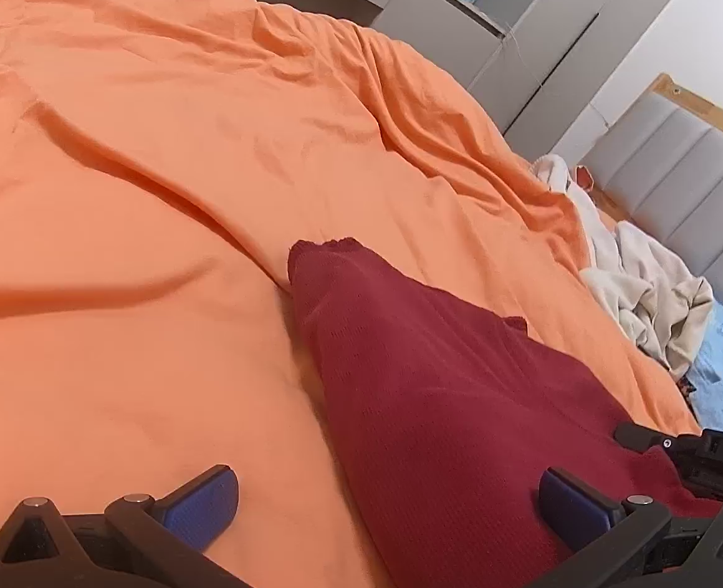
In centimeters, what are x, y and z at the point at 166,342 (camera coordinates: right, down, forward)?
(-8.6, 1.9, 19.3)

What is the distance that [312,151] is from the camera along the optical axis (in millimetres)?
475

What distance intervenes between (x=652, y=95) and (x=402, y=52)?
1057 mm

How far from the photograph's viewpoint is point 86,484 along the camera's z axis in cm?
12.2

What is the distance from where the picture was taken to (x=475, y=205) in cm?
70.0

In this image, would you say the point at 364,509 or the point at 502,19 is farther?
the point at 502,19

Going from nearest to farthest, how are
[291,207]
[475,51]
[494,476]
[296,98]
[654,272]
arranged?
[494,476]
[291,207]
[296,98]
[654,272]
[475,51]

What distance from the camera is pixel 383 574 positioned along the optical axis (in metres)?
0.15

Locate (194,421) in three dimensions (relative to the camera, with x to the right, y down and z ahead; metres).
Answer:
(-0.065, 0.048, 0.168)

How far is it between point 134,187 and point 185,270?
83 millimetres

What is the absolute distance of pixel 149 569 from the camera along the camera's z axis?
6.8cm

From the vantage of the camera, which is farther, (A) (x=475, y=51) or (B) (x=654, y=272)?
(A) (x=475, y=51)

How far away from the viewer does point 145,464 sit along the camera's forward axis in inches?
5.58

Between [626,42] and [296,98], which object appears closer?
[296,98]

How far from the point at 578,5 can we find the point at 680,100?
25.22 inches

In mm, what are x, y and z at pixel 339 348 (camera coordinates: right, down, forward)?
(-10, 23, 202)

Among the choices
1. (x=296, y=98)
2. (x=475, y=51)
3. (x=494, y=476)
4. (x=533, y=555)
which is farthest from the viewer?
(x=475, y=51)

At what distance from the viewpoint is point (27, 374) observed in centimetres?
13.8

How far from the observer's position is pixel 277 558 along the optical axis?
136 millimetres

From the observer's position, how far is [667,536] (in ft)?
0.24

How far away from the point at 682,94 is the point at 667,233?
1.900ft

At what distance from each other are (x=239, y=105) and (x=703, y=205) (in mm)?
1193

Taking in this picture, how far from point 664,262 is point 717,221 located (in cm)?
46.8
